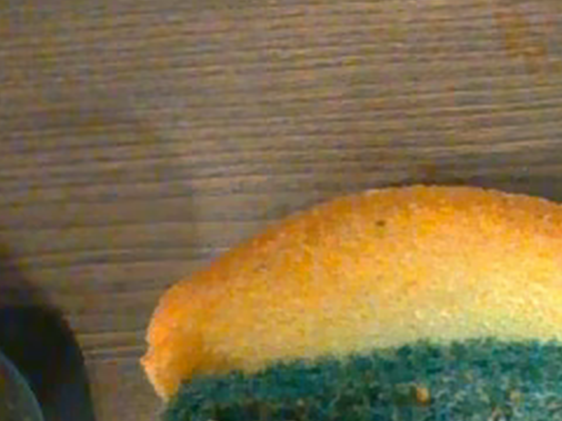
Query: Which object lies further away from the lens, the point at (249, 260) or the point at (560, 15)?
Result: Ranking the point at (249, 260) and the point at (560, 15) by depth, the farther comes out as the point at (560, 15).
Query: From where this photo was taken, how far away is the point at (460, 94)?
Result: In camera coordinates, the point at (460, 94) has a depth of 19 cm.
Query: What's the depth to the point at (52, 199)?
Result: The picture puts the point at (52, 199) at a depth of 22 cm.
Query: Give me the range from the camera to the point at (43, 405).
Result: The point at (43, 405) sits 22 cm from the camera.
